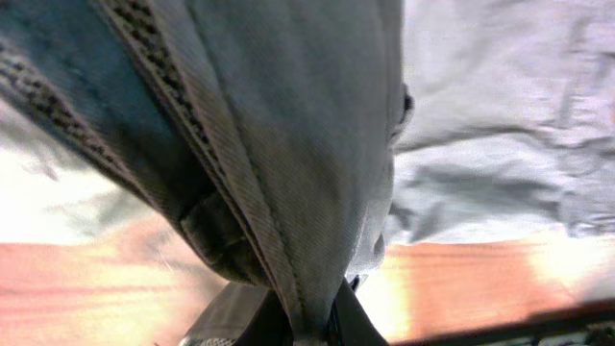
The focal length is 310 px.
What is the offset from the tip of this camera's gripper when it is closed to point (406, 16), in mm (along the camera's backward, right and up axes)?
(-143, 76, 154)

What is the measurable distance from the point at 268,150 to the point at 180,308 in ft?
1.02

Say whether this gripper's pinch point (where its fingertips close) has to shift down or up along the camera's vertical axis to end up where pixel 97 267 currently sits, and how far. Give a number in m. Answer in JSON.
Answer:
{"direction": "down", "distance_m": 0.053}

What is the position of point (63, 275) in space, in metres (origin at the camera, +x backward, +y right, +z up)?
(-0.281, -0.224, -0.093)

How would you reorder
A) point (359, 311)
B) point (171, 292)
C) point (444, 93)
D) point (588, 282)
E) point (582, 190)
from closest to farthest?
point (359, 311) < point (444, 93) < point (171, 292) < point (582, 190) < point (588, 282)

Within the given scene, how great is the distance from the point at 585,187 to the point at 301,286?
16.79 inches

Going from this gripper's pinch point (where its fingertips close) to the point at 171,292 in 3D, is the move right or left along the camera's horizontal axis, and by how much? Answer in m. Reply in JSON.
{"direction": "left", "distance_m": 0.136}

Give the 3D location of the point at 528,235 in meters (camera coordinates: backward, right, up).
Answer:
(-0.376, 0.267, -0.076)

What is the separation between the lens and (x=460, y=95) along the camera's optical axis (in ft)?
0.94

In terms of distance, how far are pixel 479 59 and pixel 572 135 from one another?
15.2cm

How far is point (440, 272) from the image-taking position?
1.204 ft

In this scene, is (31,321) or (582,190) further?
(582,190)

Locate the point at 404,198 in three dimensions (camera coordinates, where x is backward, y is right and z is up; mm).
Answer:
(-302, 91, -24)

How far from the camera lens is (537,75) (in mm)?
301

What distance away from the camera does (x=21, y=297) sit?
0.28 m

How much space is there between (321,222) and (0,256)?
33.1cm

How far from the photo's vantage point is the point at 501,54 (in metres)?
0.28

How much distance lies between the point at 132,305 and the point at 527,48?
0.45 meters

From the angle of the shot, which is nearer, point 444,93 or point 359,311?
point 359,311

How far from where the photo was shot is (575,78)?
0.31 metres

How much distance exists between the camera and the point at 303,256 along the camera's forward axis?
0.07 m

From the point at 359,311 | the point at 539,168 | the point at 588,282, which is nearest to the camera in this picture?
the point at 359,311

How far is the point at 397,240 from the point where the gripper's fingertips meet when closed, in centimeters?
23.9

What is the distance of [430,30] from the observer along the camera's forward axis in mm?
250

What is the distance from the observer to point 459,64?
27.2 cm

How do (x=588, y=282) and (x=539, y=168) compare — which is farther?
(x=588, y=282)

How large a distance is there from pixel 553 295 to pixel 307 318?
49.8cm
